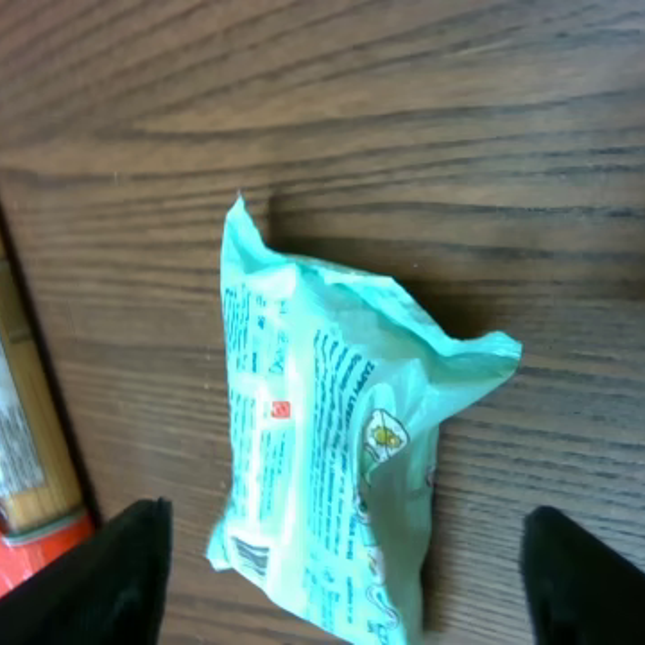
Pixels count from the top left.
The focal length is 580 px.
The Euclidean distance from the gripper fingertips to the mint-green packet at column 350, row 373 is 3.7 cm.
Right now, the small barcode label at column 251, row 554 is 9.0 cm from the gripper tips.
